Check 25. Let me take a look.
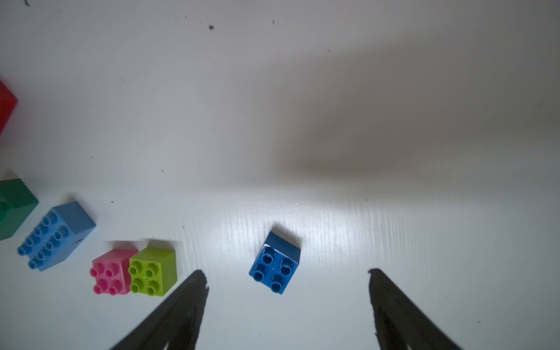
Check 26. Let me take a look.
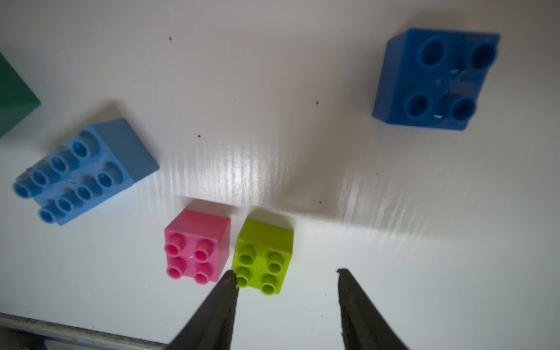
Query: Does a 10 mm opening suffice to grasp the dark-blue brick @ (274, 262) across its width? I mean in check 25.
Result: nope
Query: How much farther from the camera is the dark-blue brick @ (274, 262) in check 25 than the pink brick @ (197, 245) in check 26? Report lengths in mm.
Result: 45 mm
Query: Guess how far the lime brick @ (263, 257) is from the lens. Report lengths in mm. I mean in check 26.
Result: roughly 113 mm
